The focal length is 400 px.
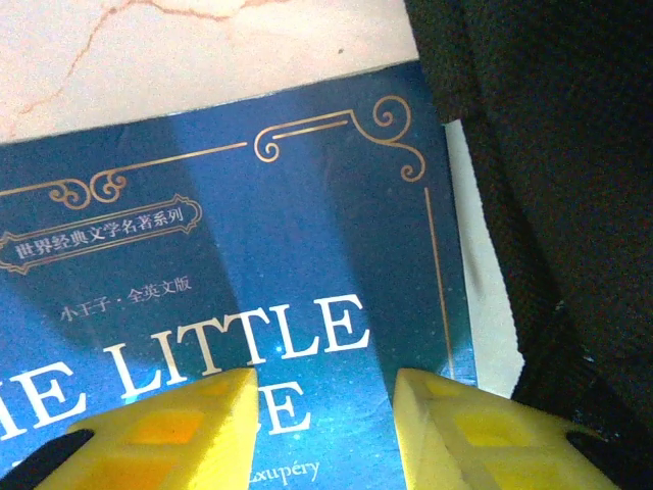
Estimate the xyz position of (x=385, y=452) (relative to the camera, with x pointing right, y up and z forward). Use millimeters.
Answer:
(16, -53, 100)

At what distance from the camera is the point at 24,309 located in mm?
82

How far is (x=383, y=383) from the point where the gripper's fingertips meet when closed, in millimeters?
13

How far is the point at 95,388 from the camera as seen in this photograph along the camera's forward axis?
0.291ft

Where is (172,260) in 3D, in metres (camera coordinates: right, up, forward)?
(-0.031, -0.004, 0.083)

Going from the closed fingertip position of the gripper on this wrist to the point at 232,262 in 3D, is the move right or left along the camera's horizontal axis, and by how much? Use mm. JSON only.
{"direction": "left", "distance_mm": 21}

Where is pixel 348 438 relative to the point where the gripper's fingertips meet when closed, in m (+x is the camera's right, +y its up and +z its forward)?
(0.005, -0.014, 0.005)

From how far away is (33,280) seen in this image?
0.081 m

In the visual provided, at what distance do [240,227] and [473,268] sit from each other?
4.9 cm

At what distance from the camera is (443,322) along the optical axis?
0.089 metres

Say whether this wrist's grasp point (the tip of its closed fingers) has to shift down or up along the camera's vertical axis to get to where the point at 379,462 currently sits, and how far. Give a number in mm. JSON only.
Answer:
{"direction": "down", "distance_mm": 22}

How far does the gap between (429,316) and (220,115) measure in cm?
6.1

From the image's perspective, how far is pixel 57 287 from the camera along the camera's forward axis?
8.2 cm

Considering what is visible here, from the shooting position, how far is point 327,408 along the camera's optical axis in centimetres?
9.6

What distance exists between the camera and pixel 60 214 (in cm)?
7.8

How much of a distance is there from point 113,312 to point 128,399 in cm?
2.1

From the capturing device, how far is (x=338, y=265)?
8.5 cm

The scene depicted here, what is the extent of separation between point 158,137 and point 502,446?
0.079 meters

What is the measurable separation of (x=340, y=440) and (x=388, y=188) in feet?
0.209

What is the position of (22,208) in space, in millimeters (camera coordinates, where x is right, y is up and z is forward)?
(-59, 7, 77)

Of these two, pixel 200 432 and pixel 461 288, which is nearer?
pixel 200 432

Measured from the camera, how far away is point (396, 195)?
0.081m
